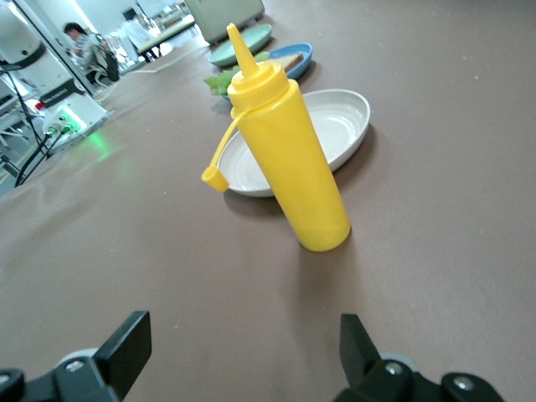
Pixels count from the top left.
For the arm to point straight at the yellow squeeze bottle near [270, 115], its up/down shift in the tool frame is 10.8 cm up.
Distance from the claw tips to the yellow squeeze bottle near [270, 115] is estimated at 11.7 cm.
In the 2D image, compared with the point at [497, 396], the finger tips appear higher.
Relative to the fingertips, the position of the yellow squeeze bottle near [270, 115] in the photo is higher.
